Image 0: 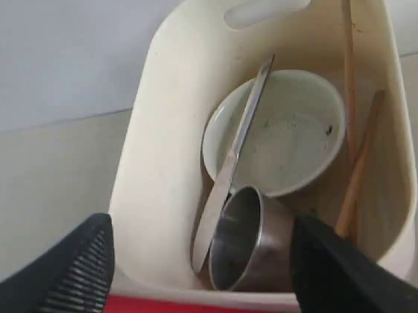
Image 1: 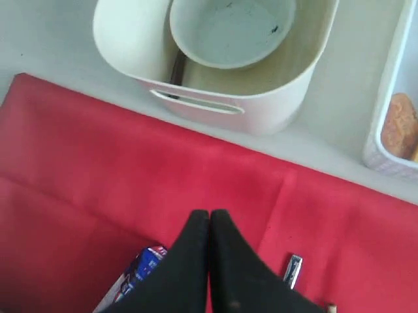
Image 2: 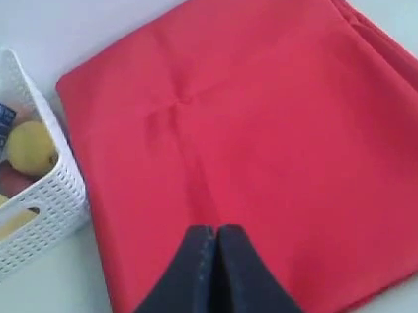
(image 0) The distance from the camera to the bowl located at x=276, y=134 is 35.9 cm.
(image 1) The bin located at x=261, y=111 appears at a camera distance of 24.7 cm.
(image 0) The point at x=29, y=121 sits 59.8 cm from the camera.
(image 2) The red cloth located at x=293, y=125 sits 45.7 cm from the camera.
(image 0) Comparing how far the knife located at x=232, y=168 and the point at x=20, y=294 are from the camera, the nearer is the point at x=20, y=294.
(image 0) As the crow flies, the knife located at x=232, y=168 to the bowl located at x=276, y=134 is 6.1 cm.
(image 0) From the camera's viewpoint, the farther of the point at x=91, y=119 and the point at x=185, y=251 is the point at x=91, y=119.
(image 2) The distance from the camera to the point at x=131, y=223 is 44.6 cm.
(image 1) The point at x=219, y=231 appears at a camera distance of 9.7 cm.
